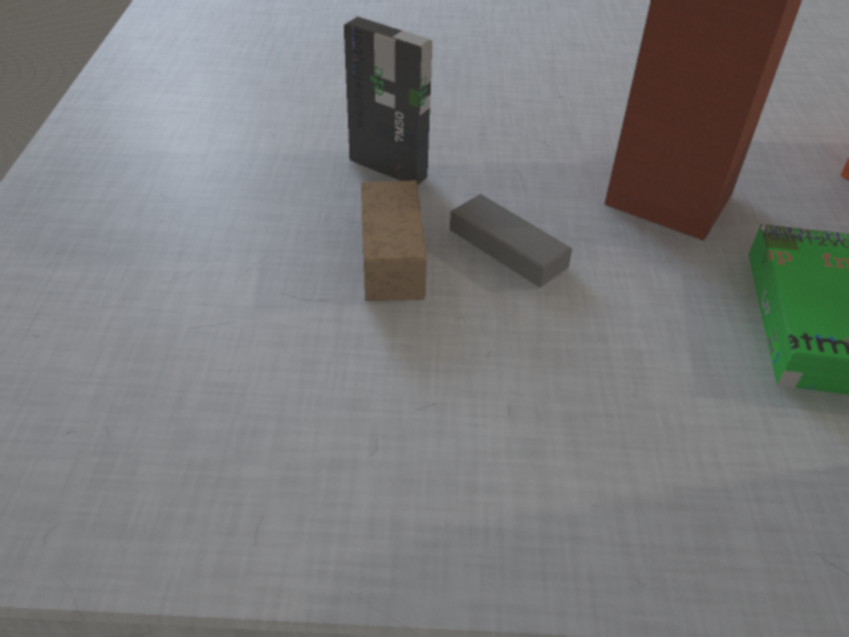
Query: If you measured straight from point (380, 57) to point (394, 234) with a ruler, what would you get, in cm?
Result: Approx. 8.2 centimeters
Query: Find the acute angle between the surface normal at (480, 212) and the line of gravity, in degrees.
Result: Approx. 0 degrees
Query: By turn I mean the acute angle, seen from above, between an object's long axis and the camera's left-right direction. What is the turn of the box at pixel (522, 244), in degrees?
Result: Approx. 46 degrees
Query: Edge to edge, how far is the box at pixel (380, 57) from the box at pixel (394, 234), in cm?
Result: Approx. 2.5 centimeters
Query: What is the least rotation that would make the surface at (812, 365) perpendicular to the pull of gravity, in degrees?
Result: Approx. 90 degrees
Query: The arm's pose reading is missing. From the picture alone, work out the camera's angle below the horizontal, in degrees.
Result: Approx. 44 degrees
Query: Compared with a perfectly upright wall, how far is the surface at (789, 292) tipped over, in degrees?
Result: Approx. 90 degrees
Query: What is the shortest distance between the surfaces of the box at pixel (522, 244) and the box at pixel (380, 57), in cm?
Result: Approx. 3.3 centimeters
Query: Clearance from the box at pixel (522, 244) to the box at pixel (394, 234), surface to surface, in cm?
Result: Approx. 1.4 centimeters
